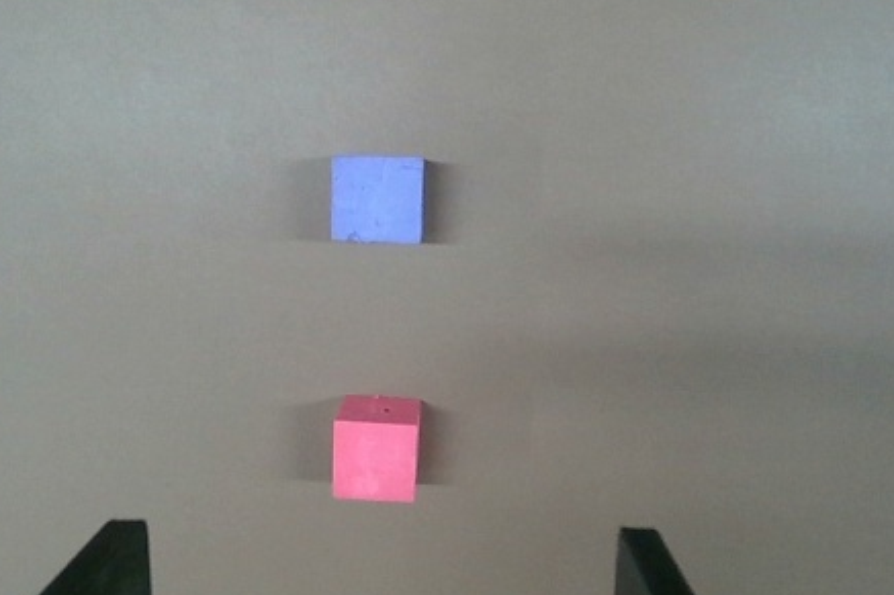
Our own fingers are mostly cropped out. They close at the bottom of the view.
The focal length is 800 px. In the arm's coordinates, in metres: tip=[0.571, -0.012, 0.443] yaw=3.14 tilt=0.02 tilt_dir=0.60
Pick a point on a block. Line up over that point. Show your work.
Block: at (375, 428)
Going straight down, the gripper lands at: (431, 295)
Offset right in the picture ≈ -0.041 m
Offset up in the picture ≈ -0.088 m
Picture right, in the arm's axes = (cos(yaw), sin(yaw)) = (cos(3.14), sin(3.14)) = (-1.000, 0.002)
Picture up, in the arm's axes = (-sin(yaw), cos(yaw)) = (-0.002, -1.000)
Move = offset right × picture right + offset up × picture up = -0.041 × (-1.000, 0.002) + (-0.088) × (-0.002, -1.000) = (0.041, 0.088) m
New position = tip + move = (0.571, -0.012) + (0.041, 0.088) = (0.612, 0.076) m
Distance to move = √(0.041² + 0.088²) = 0.097 m
Lined up before moving (within 0.02 m)? 0.097 ≥ 0.02, so no
